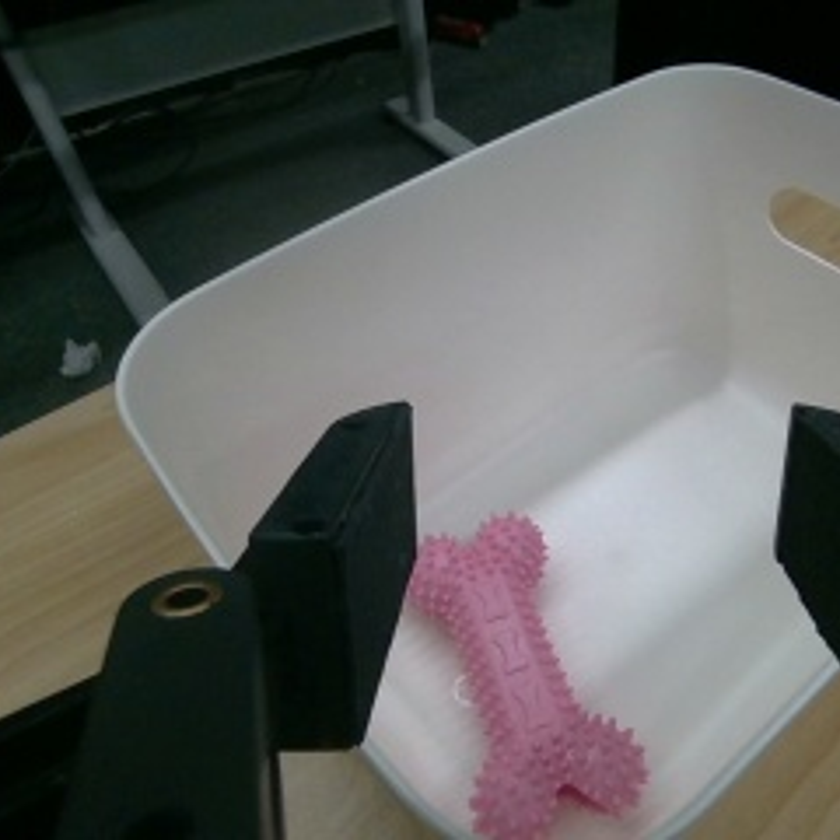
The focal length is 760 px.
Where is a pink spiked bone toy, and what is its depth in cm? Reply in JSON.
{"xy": [565, 754], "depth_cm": 24.3}
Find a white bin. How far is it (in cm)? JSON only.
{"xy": [568, 295], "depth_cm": 33.1}
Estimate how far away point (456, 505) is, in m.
0.33
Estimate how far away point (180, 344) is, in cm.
20.6
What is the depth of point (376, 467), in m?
0.09
